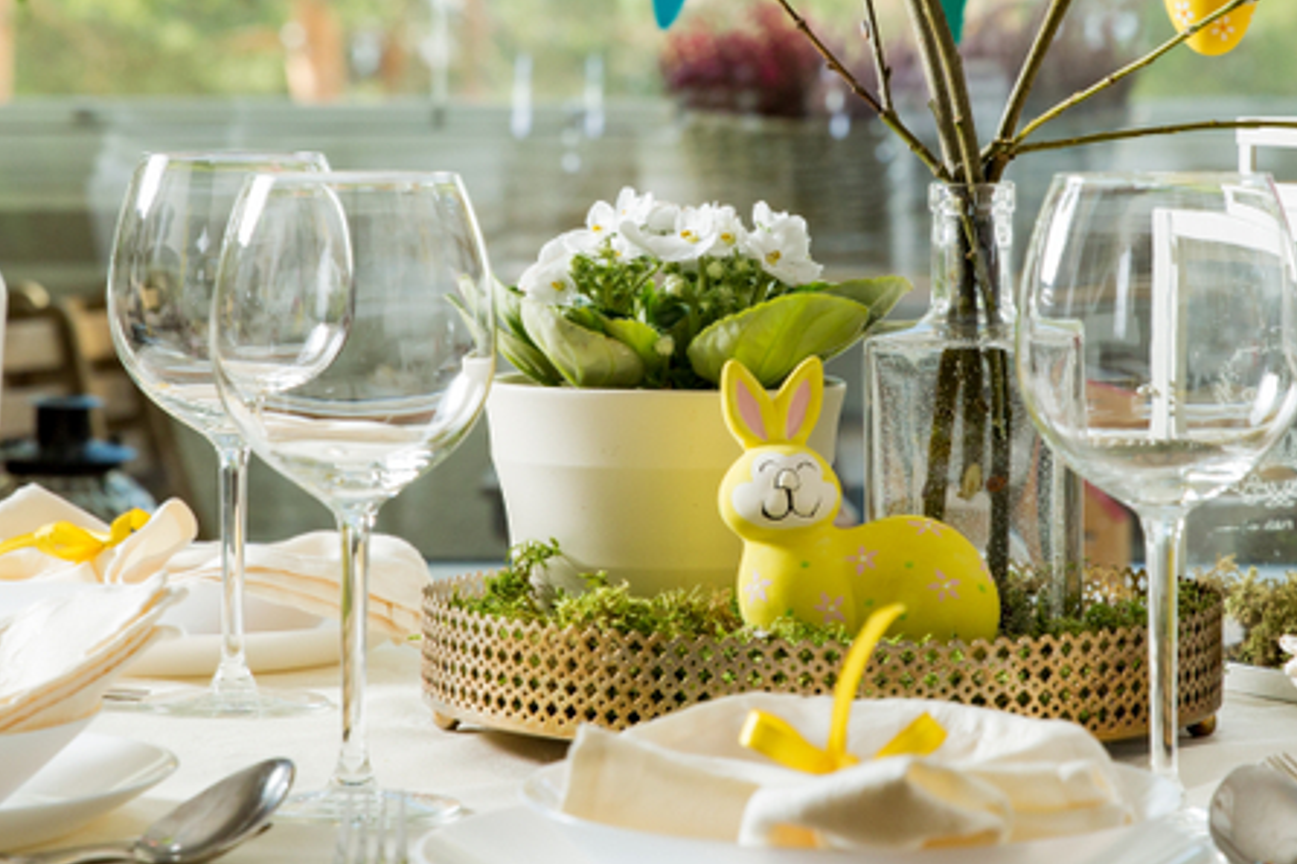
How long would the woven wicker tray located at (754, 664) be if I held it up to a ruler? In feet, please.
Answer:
Probably 1.0 feet.
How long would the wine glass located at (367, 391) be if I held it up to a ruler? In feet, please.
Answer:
Probably 0.8 feet.
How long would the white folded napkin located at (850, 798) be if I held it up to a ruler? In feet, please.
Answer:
Probably 0.6 feet.
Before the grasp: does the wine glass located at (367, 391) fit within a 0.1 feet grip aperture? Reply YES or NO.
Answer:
NO
